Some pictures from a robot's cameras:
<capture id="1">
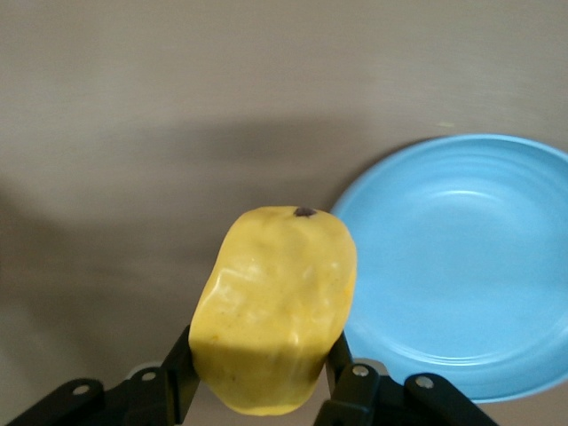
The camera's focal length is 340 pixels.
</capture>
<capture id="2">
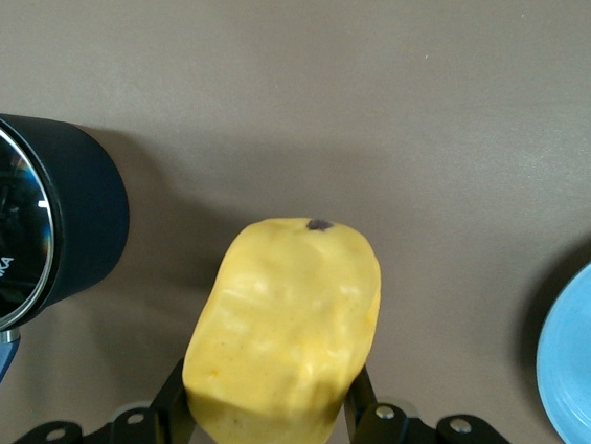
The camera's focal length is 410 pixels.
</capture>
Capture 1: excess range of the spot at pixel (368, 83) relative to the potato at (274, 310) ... 109 mm.
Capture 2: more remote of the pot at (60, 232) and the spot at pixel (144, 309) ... The spot at pixel (144, 309).
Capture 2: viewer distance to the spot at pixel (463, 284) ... 302 mm.
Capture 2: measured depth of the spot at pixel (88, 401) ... 401 mm.
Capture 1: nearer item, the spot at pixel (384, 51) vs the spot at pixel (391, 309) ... The spot at pixel (384, 51).
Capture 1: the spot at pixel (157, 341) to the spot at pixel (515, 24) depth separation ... 124 mm.
